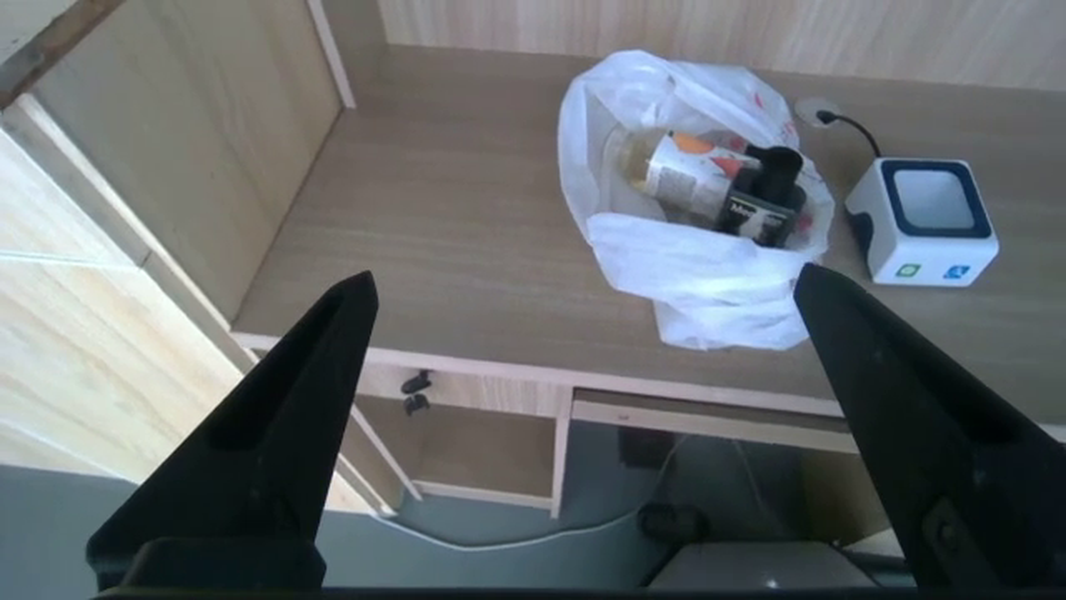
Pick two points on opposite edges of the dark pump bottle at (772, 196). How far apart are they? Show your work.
Actual size ≈ 6.0 cm
Edge pixels: (733, 182), (801, 207)
Apparent size = √((801 − 733)² + (207 − 182)²) = 72 px
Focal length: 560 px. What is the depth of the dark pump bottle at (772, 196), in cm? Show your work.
Distance = focal length × actual size / apparent size = 560 × 6.0 / 72 = 46.7 cm
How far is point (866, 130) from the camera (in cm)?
66.6
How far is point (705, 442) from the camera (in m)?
1.186
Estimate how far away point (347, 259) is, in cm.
55.3
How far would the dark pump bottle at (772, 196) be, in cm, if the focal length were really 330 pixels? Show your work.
Distance = focal length × actual size / apparent size = 330 × 6.0 / 72 = 27.5 cm
